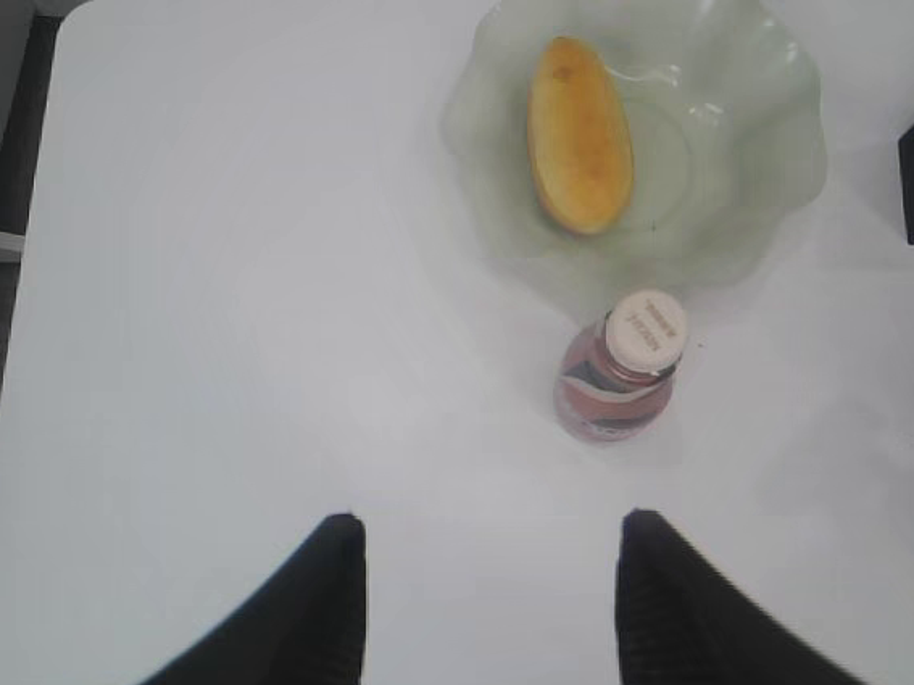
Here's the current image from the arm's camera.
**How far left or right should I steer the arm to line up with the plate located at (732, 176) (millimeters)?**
Around 154 millimetres to the right.

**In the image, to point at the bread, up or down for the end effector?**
Up, in the image.

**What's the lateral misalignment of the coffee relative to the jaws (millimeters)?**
My estimate is 57 millimetres to the right.

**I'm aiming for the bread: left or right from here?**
Right, as far as I can tell.

